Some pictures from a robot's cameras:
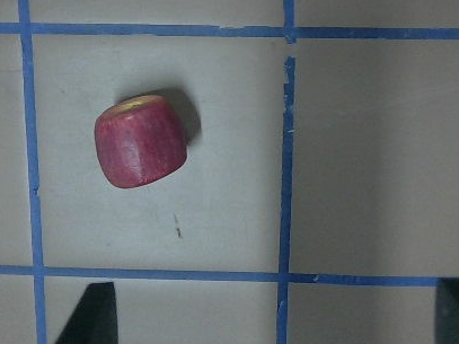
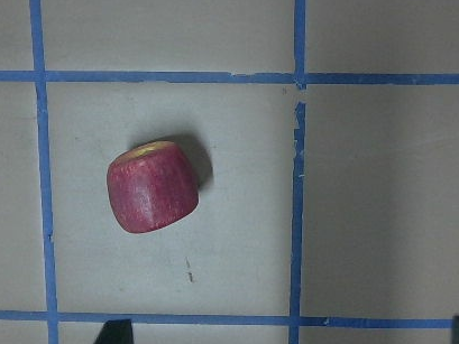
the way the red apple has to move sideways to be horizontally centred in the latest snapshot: right.
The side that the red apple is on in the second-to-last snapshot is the left.
